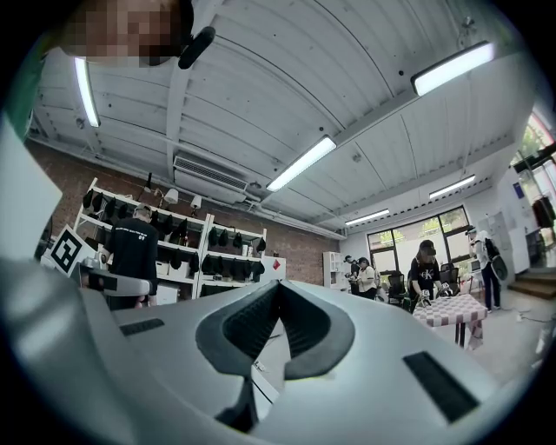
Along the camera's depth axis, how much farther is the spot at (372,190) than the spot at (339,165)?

roughly 1.8 feet

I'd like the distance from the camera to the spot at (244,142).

roughly 6.0 feet

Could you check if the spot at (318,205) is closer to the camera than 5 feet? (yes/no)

no

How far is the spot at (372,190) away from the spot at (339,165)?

roughly 4.2 feet

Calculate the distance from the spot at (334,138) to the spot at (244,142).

roughly 4.3 feet

